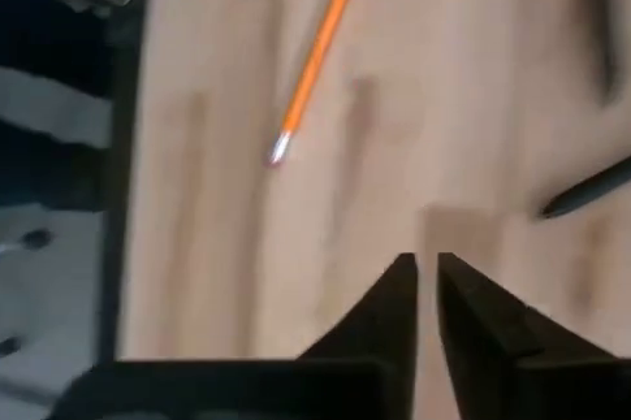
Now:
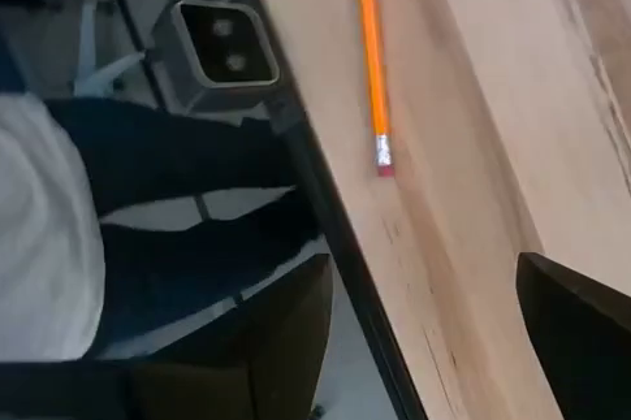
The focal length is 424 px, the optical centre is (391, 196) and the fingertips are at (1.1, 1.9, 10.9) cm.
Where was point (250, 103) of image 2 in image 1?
[98, 1]
